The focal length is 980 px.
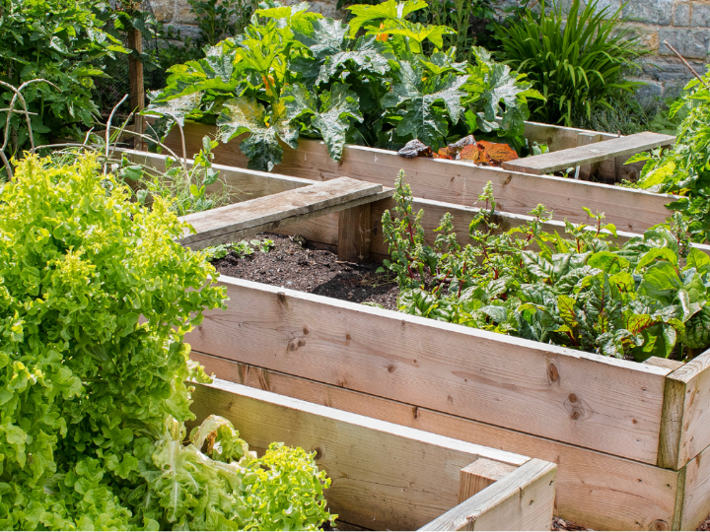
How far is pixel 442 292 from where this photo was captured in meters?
3.49

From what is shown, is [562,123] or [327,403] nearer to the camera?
[327,403]

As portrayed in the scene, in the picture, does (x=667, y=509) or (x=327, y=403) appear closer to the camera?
(x=667, y=509)

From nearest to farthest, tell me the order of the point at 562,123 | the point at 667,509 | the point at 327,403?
the point at 667,509 → the point at 327,403 → the point at 562,123

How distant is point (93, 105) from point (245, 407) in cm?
286

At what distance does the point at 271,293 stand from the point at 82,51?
96.8 inches

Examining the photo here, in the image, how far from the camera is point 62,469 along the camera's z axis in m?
1.69

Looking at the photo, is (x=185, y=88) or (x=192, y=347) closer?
(x=192, y=347)

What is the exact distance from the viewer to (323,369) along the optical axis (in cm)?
270

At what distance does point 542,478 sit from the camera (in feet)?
5.60

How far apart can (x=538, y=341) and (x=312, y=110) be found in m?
2.38

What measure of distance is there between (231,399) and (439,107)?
3114 millimetres

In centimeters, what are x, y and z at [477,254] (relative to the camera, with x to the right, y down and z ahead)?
(42, -4, 337)

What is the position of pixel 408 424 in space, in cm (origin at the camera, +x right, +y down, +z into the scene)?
(14, 43, 263)

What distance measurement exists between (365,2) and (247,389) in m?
6.53

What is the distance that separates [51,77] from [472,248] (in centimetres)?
214

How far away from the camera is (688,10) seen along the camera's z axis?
24.7 feet

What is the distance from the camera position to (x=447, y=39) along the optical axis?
25.1 ft

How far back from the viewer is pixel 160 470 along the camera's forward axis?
1.69 metres

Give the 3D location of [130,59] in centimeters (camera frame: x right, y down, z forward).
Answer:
(-130, -120, 569)

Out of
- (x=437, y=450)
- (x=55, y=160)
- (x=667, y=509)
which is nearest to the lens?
(x=437, y=450)

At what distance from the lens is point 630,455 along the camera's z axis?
2325 millimetres

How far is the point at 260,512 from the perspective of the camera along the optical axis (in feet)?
5.44
